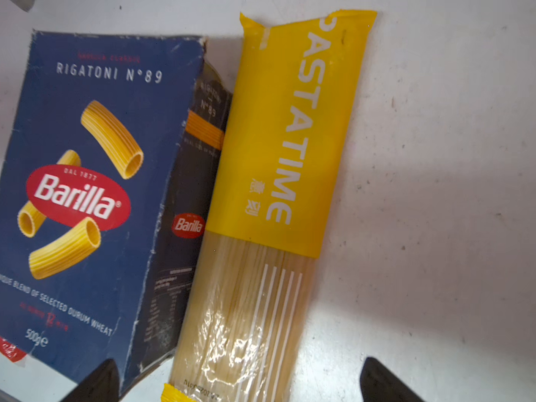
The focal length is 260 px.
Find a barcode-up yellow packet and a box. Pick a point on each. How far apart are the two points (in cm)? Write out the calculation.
Barcode-up yellow packet: at (226, 390), depth ≈ 16.6 cm
Box: at (107, 179), depth ≈ 15.7 cm
Gap across the image ≈ 14.6 cm
Depth gap = 16.6 - 15.7 = 0.9 cm
Total distance = √(gap across the image² + depth gap²) = √(14.6² + 0.9²) = 14.6 cm
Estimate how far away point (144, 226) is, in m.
0.14
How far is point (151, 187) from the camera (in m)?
0.14
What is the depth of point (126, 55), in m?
0.16
